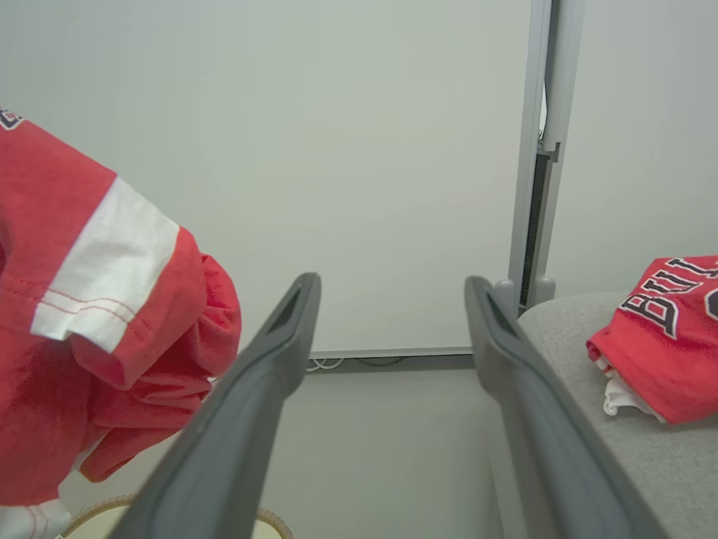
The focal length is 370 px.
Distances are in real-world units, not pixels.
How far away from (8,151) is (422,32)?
563 mm

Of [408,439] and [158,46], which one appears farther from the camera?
[408,439]

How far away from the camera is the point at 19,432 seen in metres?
0.164

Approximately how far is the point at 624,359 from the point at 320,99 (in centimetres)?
55.6

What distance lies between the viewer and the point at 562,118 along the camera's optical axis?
22.64 inches

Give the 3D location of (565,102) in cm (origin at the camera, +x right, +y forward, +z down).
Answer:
(33.9, 56.4, -27.6)

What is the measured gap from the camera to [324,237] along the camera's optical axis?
2.313ft

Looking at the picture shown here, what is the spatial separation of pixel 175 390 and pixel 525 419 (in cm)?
18.7

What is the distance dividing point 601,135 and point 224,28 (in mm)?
638

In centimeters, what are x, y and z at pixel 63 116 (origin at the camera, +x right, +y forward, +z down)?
(-50.6, 65.4, -26.3)

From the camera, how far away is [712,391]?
21.7 cm

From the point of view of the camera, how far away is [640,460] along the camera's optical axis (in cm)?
23.4

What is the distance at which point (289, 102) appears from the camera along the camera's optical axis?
0.609 m

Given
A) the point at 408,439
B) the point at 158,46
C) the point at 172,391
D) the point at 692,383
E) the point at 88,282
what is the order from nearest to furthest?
the point at 88,282 → the point at 172,391 → the point at 692,383 → the point at 158,46 → the point at 408,439

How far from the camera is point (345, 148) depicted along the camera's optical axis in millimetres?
630

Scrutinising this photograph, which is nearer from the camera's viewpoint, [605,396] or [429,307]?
[605,396]

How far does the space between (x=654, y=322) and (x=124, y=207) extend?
37.0 cm

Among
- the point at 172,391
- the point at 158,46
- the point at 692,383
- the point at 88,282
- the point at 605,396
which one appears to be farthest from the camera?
the point at 158,46

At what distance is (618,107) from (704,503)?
592mm

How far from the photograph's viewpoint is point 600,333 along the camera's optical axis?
0.295m

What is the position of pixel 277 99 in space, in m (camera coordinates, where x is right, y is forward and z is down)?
(-0.132, 0.609, -0.278)

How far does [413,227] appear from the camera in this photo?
0.679 meters

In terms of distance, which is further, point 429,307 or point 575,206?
point 429,307
